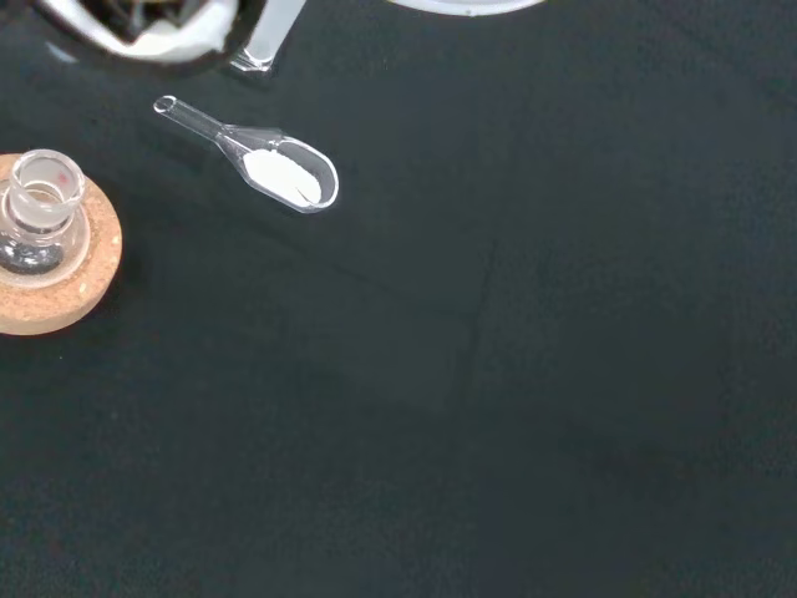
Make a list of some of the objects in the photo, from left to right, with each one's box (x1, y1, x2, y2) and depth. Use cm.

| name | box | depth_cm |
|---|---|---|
| round cork ring | [0, 154, 122, 335] | 33.1 |
| clear glass flask | [0, 150, 90, 289] | 31.1 |
| clear glass scoop | [153, 96, 339, 213] | 42.8 |
| white powder | [243, 150, 321, 206] | 42.8 |

